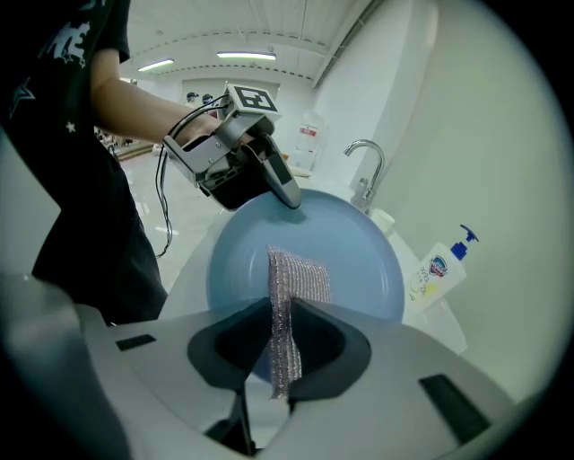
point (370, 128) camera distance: 533mm
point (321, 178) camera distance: 817mm
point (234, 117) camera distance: 120mm
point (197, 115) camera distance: 125mm
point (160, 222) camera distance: 1254mm
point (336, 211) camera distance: 210mm
